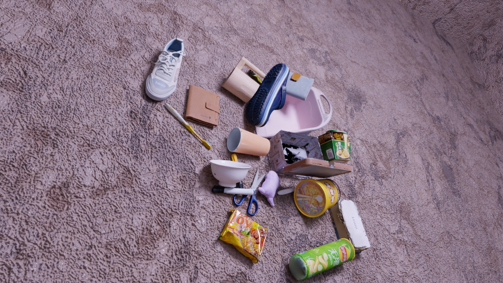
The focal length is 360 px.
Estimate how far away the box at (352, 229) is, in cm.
117.9
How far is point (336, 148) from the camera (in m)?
1.260
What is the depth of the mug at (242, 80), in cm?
124.5
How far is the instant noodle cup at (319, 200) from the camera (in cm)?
114.5
